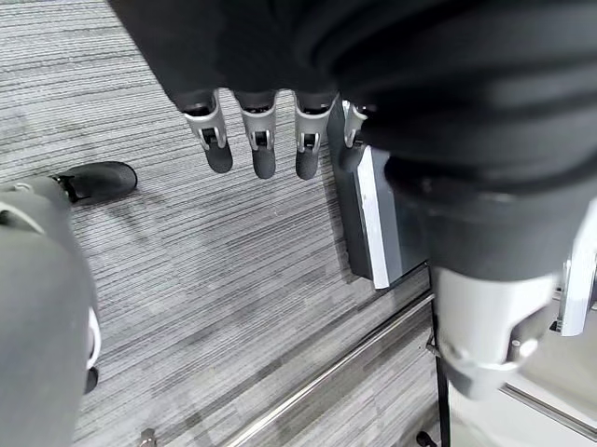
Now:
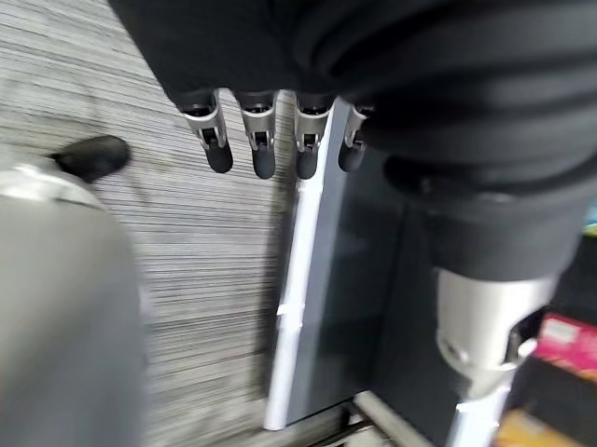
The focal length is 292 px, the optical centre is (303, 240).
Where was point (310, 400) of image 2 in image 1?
[402, 265]
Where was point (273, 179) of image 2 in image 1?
hidden
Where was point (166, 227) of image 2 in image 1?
hidden
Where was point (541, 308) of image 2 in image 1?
on the gripper
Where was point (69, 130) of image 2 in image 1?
[105, 67]
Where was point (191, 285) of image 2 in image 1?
[262, 194]
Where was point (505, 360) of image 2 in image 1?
on the gripper
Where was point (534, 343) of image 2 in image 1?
on the gripper
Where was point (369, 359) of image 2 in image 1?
hidden
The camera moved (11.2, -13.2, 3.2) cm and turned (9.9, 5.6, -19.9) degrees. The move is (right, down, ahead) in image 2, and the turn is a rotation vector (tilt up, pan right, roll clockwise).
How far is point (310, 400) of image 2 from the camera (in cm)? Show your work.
Same point in image 1: (402, 265)
Lens distortion: small
With the camera's turn undone = (402, 265) rotated by (-9.9, -5.6, 19.9) degrees = (352, 343)
Disparity in y = 343 - 400 = -57 px
Pixels from centre = 343 - 240 = 103 px
Depth = (focal length * move down - pixels from centre * move ahead) / disparity = (292 * (-13.2) - 103 * 3.2) / (-57) = (-3854.4 - 329.6) / (-57) = -4184 / (-57) = 73.4 cm
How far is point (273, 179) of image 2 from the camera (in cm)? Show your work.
Same point in image 1: hidden, so can't triangulate
Depth ≈ 72.3 cm
